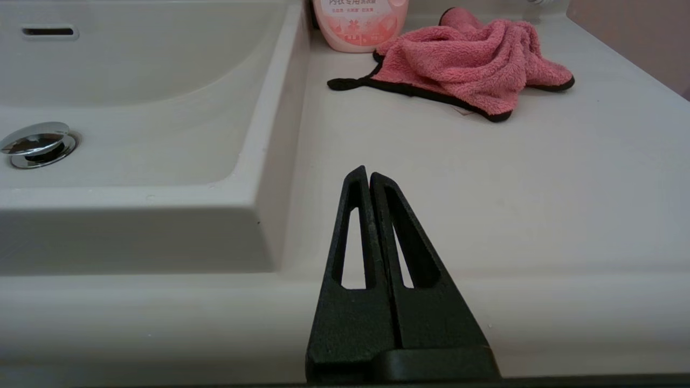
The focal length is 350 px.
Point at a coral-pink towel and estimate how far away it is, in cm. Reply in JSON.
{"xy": [469, 64], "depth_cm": 30.3}
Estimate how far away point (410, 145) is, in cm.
28.2
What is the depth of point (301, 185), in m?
0.25
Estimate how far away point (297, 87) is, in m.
0.31
